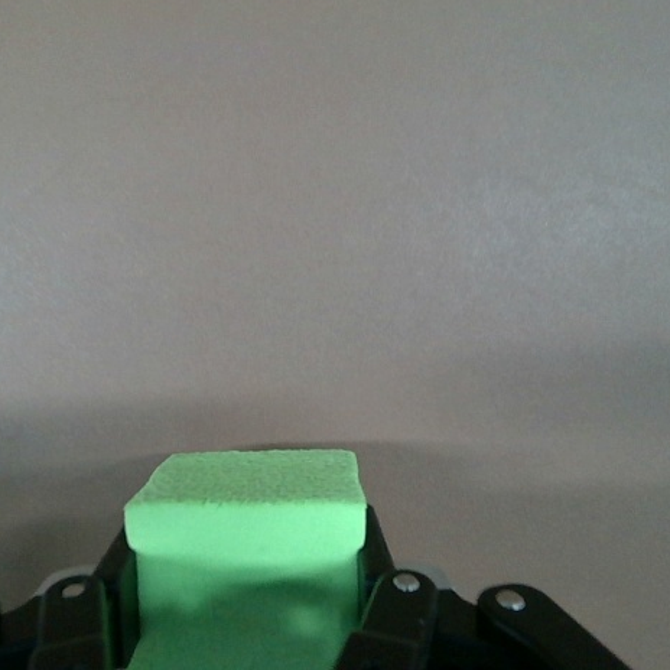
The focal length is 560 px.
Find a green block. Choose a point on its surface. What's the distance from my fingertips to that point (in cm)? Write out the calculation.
Where the fingertips would meet: pixel (253, 529), depth: about 16.4 cm
Green block: pixel (247, 539), depth: about 13.0 cm
Ahead = object depth - fingertip depth = 13.0 - 16.4 = -3.4 cm
Right of the fingertips: about 0.1 cm
Down from the fingertips: about -1.0 cm
Straight-line distance = sqrt(ahead^2 + right^2 + down^2) = sqrt((-3.4)^2 + 0.1^2 + (-1.0)^2) = 3.5 cm
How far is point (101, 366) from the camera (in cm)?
21.7
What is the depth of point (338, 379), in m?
0.214
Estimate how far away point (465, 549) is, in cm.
21.2
